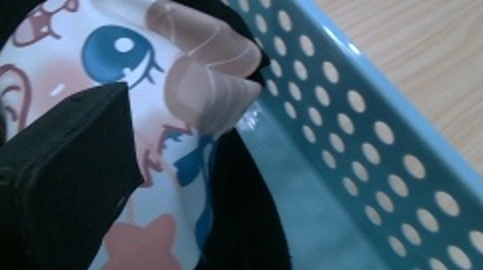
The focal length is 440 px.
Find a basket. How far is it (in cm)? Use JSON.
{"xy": [415, 249], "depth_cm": 16.3}
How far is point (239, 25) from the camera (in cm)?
17.4
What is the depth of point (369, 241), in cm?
19.3
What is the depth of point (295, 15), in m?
0.168
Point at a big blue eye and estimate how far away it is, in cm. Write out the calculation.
Location: (117, 53)
Endpoints: (82, 51), (154, 60)
Size in the image = √((154 - 82)² + (60 - 51)²) = 73 px
Actual size ≈ 2.2 cm
Depth = focal length · actual size / size in the image = 440 · 2.2 / 73 = 13.3 cm
